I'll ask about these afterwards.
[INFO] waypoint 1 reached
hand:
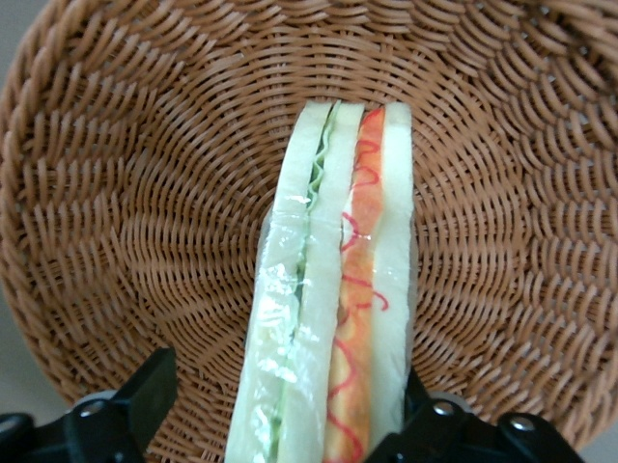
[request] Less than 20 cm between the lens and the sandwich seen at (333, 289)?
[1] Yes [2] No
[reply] 1
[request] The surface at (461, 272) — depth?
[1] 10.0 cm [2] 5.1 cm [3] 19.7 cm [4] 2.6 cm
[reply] 3
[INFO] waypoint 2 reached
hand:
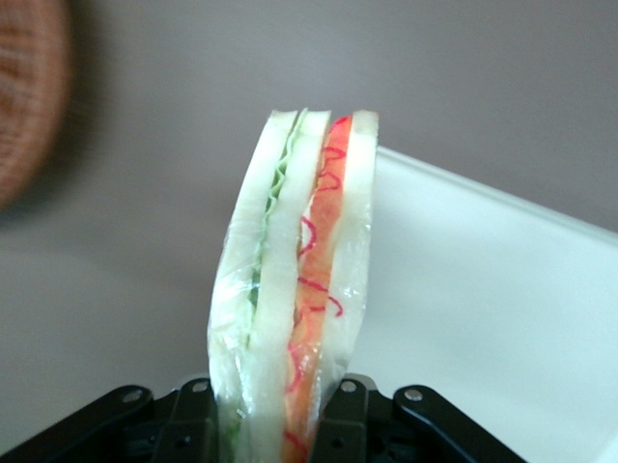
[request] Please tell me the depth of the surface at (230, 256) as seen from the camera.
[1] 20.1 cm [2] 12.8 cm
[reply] 2
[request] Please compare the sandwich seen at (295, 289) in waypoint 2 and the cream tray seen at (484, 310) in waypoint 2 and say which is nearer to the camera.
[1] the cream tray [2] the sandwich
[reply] 2
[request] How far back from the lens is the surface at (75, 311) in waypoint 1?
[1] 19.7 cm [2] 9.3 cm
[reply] 1
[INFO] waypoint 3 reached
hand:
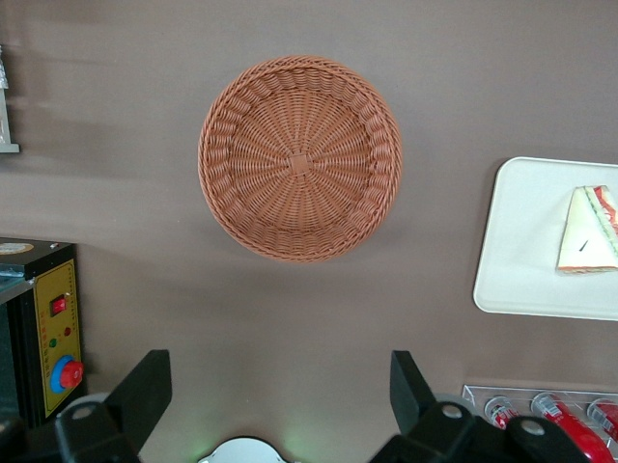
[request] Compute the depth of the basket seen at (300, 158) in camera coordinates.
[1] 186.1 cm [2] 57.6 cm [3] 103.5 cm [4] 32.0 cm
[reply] 2
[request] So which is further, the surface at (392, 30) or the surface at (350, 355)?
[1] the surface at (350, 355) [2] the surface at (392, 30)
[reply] 1
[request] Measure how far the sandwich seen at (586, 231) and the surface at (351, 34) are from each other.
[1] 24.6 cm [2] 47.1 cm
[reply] 2
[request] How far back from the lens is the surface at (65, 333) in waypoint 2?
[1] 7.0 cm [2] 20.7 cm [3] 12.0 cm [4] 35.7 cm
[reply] 4
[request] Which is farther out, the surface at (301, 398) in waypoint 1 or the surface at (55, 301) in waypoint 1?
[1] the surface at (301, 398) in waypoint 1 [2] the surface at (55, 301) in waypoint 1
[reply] 2
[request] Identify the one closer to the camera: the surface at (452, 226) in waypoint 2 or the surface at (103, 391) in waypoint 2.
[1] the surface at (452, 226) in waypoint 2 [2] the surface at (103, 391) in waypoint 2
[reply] 1
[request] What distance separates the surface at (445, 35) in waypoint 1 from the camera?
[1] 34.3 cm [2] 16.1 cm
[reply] 2
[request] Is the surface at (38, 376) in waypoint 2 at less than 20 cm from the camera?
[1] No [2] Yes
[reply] 1
